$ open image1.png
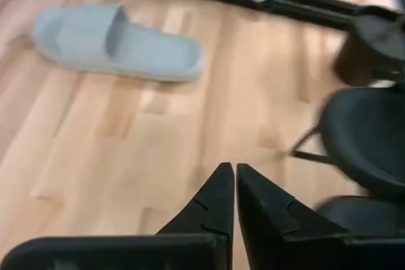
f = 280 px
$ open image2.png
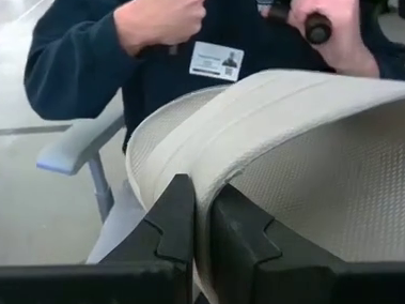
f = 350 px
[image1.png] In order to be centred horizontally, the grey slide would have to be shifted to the right.
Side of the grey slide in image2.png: right.
